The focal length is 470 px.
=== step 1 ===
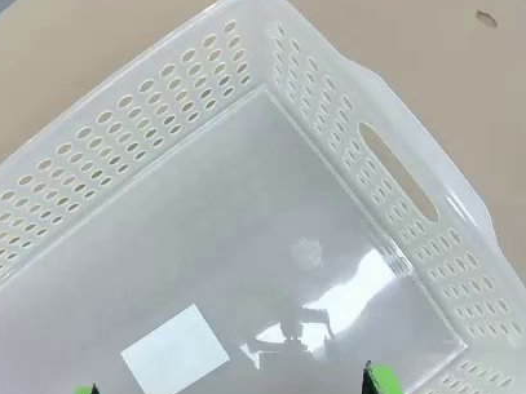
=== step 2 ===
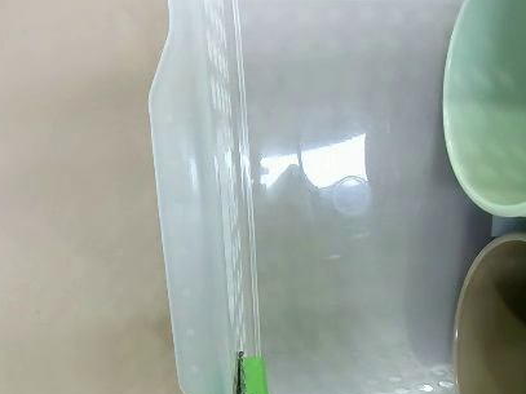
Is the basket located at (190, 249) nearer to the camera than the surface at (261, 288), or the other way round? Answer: The basket located at (190, 249).
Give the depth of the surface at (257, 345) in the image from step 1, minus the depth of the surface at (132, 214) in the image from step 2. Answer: 0.060 m.
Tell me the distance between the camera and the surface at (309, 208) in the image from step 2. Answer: 0.175 m.
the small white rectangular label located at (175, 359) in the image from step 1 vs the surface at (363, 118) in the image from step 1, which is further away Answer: The small white rectangular label located at (175, 359) in the image from step 1.
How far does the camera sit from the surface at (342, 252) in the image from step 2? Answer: 0.178 m.
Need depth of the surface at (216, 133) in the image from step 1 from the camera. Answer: 0.262 m.
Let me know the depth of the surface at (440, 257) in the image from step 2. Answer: 0.181 m.
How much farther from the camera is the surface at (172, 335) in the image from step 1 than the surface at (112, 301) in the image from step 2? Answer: 0.059 m.
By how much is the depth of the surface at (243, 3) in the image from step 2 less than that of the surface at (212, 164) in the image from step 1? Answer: 0.095 m.
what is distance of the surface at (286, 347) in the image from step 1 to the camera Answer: 0.233 m.
